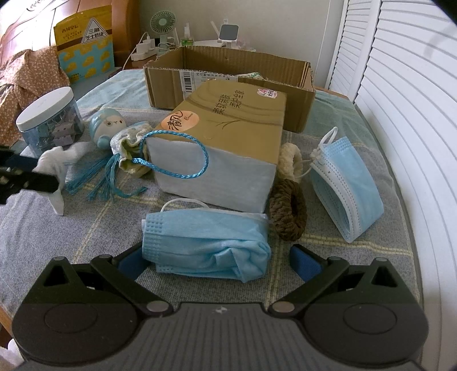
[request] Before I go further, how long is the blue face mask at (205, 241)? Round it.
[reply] Approximately 7 centimeters.
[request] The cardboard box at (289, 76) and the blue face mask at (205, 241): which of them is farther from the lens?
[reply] The cardboard box.
